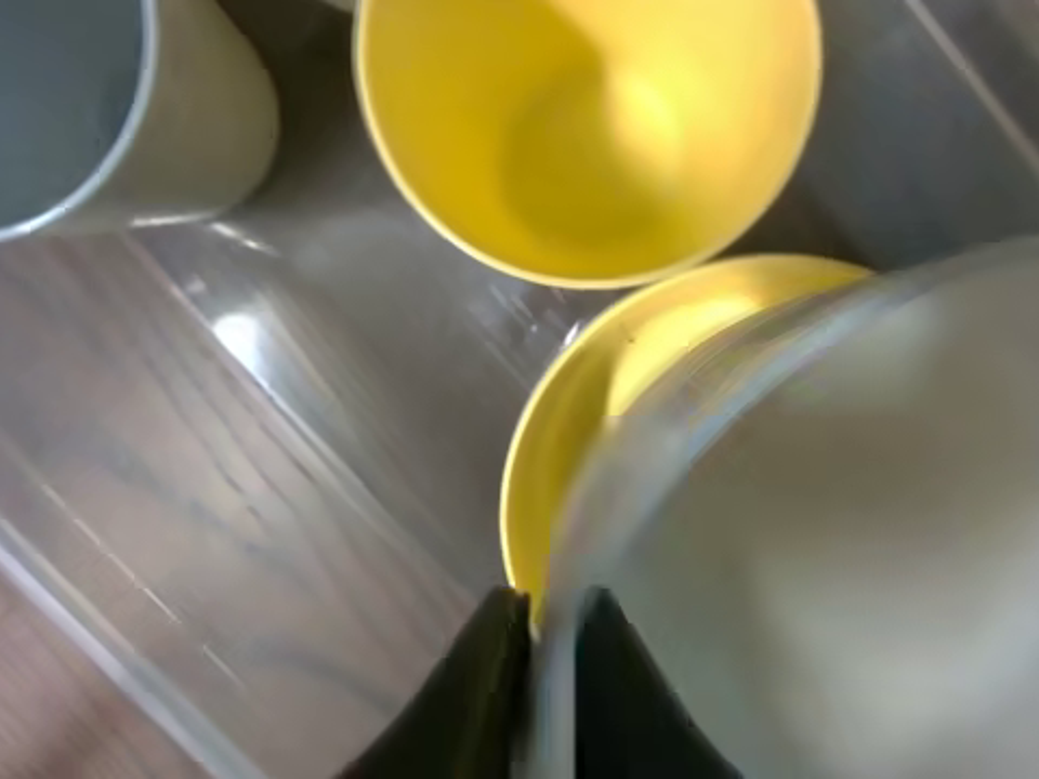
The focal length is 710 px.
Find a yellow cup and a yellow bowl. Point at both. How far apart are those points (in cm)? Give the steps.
Yellow cup: at (583, 130), depth: about 19.5 cm
Yellow bowl: at (605, 412), depth: about 20.2 cm
Difference in the image plane: about 7.9 cm
Depth difference = 20.2 - 19.5 = 0.7 cm
Straight-line distance = sqrt(difference in the image plane^2 + depth difference^2) = sqrt(7.9^2 + 0.7^2) = 7.9 cm
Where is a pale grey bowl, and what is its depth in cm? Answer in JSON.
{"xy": [940, 520], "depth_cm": 13.5}
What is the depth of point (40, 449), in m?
0.23
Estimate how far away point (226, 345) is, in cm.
22.1
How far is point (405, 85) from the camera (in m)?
0.13
